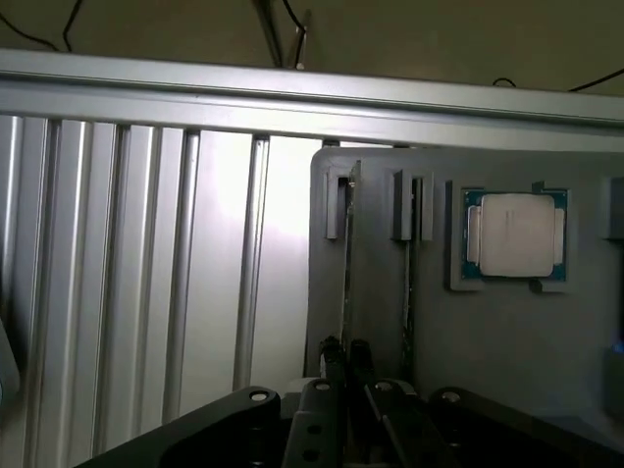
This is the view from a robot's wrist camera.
- distance the holder at (490, 333) to the square silver processor chip at (515, 234) (cm): 5
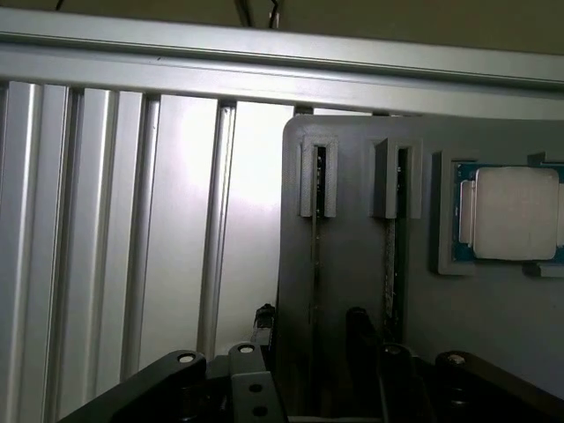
- distance the spot at pixel (527, 363) to the ram at (315, 256) (cm): 12
